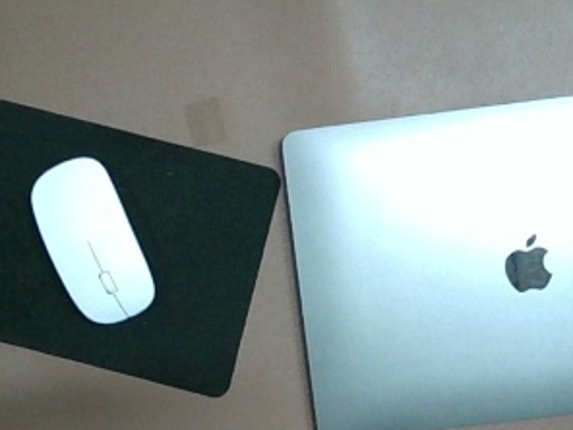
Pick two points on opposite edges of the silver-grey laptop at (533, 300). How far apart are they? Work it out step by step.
Real span ≈ 20.9 cm
Endpoints: (510, 105), (548, 415)
Span in the image = √((548 − 510)² + (415 − 105)²) = 312 px
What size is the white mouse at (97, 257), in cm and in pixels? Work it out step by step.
Real span ≈ 11.1 cm
Endpoints: (57, 164), (124, 319)
Span in the image = √((124 − 57)² + (319 − 164)²) = 169 px
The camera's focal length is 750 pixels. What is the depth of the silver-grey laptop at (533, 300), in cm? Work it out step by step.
Depth = focal length × real span ÷ span in the image = 750 × 20.9 ÷ 312 = 50.2 cm
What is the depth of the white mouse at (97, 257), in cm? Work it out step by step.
Depth = focal length × real span ÷ span in the image = 750 × 11.1 ÷ 169 = 49.3 cm
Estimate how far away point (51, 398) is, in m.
0.529
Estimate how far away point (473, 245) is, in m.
0.501
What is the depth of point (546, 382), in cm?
51.0
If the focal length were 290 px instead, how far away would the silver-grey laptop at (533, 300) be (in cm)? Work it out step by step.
Depth = focal length × real span ÷ span in the image = 290 × 20.9 ÷ 312 = 19.4 cm
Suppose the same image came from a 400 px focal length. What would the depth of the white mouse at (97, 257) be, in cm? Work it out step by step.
Depth = focal length × real span ÷ span in the image = 400 × 11.1 ÷ 169 = 26.3 cm
